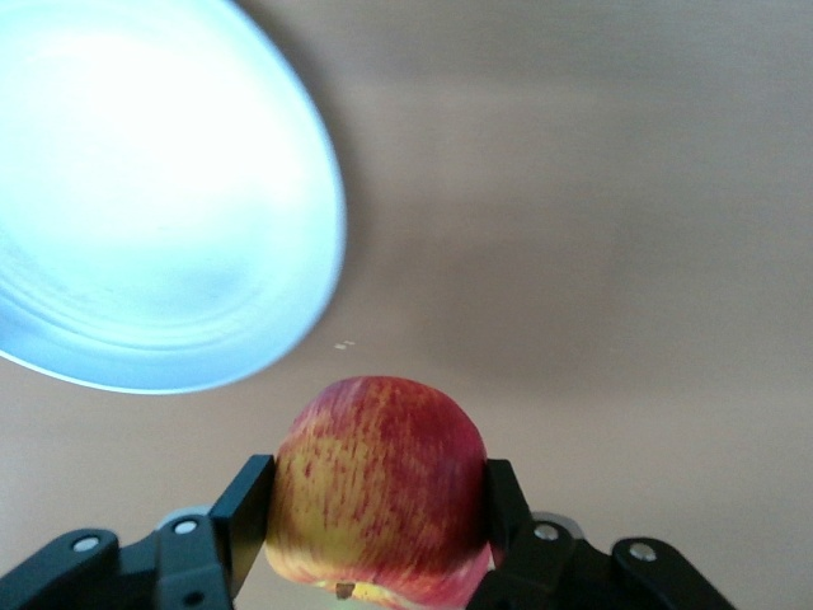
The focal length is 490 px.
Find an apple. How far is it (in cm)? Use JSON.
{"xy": [376, 515], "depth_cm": 12.4}
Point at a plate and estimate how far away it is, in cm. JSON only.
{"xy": [173, 231], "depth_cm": 22.9}
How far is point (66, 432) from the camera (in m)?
0.306
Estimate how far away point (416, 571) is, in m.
0.126
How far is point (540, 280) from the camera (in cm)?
25.8
